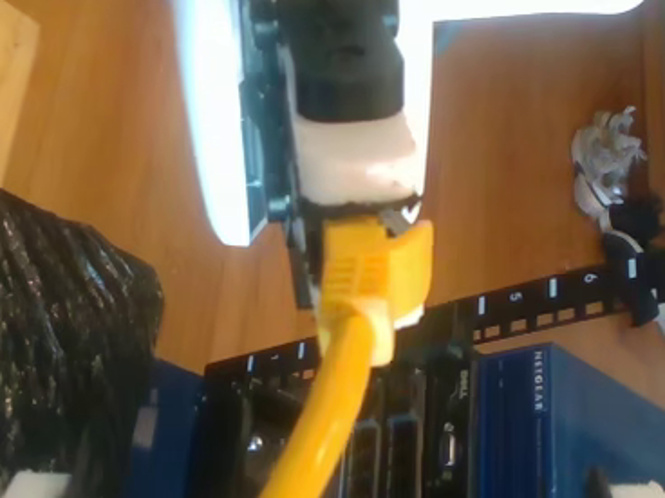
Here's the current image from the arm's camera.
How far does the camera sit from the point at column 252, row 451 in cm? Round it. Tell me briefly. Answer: About 70cm.
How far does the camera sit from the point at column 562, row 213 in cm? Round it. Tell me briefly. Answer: About 282cm.
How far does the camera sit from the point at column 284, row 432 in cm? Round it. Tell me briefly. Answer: About 72cm.
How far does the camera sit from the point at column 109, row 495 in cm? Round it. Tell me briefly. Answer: About 60cm.
